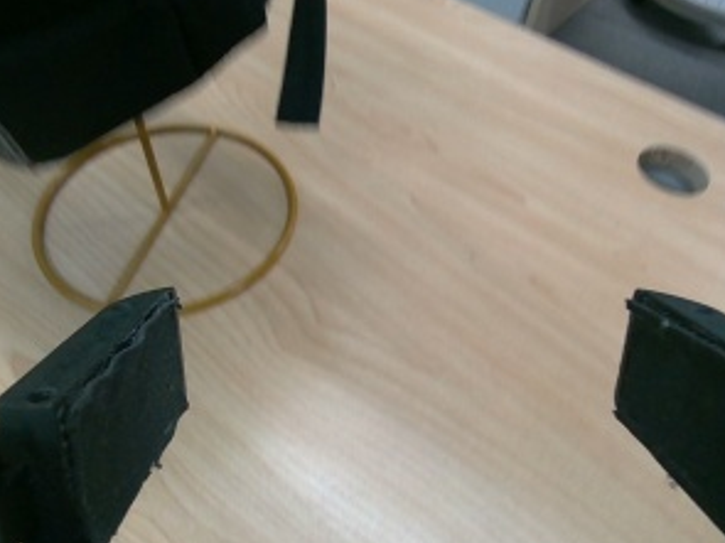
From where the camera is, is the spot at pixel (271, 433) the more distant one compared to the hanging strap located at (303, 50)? yes
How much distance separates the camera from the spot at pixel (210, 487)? Close to 23.7 centimeters.
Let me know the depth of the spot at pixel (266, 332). The depth is 28.6 centimeters.
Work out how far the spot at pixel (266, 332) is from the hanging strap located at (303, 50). Around 14.7 centimeters.
